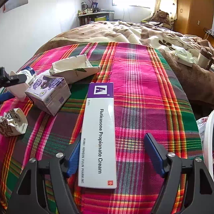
From where this photo was taken, how far away is the surface at [61, 116]? Answer in a sentence.
The surface at [61, 116] sits about 14.4 cm away.
Give the 3D distance separating the bed seen at [133, 36] and the surface at [147, 62]. Tell me briefly.
~42.5 cm
Judge whether the surface at [47, 151] lies more than 20 cm away from the camera.
nope
The bed seen at [133, 36] and the surface at [133, 191]: which of them is farther from the lens? Answer in a sentence.
The bed seen at [133, 36] is further.
Depth check: is the surface at [147, 62] in front of the surface at [43, 105] from the camera's point of view?
nope
